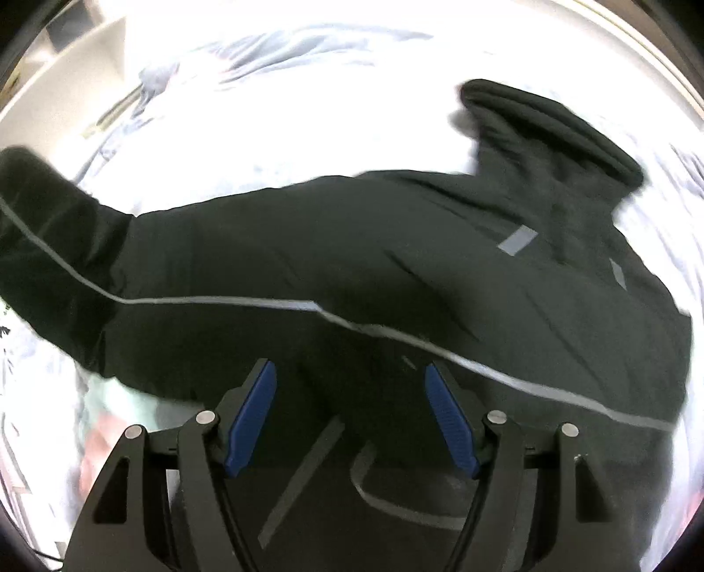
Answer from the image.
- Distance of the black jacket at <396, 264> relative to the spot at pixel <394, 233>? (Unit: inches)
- approximately 1.2in
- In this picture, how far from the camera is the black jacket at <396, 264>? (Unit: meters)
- approximately 0.220m
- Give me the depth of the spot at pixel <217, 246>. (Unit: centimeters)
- approximately 23.7cm
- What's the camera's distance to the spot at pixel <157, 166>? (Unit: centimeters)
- approximately 34.0cm
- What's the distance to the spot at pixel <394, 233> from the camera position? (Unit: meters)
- approximately 0.232m
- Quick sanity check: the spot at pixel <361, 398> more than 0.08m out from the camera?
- yes
